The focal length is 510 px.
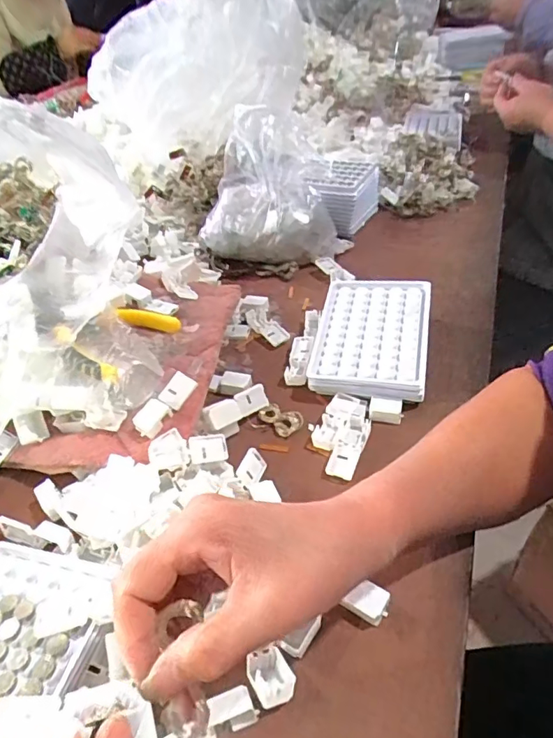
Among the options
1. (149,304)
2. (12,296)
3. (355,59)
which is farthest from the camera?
(355,59)

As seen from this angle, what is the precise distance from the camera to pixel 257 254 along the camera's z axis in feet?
1.936

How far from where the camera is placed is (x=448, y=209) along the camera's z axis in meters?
0.682

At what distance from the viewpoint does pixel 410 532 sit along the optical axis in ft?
0.836

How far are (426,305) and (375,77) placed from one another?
2.729 feet

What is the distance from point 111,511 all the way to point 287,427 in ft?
0.483

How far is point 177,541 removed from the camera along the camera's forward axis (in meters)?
0.208

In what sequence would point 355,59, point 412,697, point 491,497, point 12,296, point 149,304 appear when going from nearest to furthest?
point 412,697 < point 491,497 < point 12,296 < point 149,304 < point 355,59

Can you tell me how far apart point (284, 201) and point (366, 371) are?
0.830 feet

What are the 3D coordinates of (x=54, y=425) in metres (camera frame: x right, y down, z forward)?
(-0.173, 0.044, 0.402)

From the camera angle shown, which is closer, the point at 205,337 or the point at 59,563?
the point at 59,563

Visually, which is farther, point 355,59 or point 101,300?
point 355,59

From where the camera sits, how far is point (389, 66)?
1148 millimetres

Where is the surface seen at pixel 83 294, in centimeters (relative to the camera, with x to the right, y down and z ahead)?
(-17.3, -6.7, 46.1)

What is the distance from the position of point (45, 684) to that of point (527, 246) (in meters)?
0.892

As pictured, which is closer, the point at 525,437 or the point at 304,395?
the point at 525,437

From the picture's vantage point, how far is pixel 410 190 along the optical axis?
69.8 cm

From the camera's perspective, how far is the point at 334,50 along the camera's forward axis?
1.123 metres

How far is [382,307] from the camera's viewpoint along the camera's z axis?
0.478 metres

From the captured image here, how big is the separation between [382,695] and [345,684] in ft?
0.064

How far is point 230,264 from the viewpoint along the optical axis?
0.609 meters

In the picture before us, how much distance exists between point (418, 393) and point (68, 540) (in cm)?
27.6

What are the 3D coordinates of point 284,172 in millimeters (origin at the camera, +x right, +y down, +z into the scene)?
(9, -219, 575)
